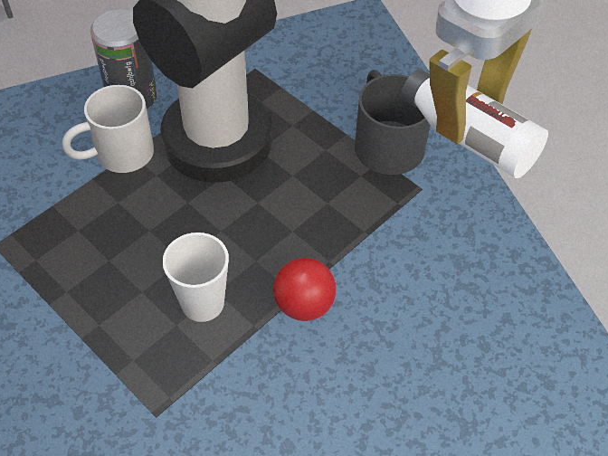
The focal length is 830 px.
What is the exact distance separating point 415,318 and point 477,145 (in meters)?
0.280

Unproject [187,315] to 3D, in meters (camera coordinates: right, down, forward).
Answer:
(-0.125, 0.094, 0.890)

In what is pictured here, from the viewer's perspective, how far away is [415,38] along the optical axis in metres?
2.197

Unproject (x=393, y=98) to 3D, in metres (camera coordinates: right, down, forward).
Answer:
(0.110, -0.161, 1.031)

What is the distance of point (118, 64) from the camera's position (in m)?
0.998

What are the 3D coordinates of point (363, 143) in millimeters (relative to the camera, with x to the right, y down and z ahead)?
(71, -102, 1001)

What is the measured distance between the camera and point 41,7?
225.0cm

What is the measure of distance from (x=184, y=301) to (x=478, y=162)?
1.358 ft

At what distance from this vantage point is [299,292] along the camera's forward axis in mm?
848

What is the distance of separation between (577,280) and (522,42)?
1.201 metres

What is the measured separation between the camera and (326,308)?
86.5cm

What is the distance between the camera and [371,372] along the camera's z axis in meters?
0.864

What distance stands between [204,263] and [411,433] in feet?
0.909

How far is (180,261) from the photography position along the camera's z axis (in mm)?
872

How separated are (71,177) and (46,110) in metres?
0.123

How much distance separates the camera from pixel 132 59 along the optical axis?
0.998 meters

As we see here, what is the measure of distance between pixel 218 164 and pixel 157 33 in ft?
0.598

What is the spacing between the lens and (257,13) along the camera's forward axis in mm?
867
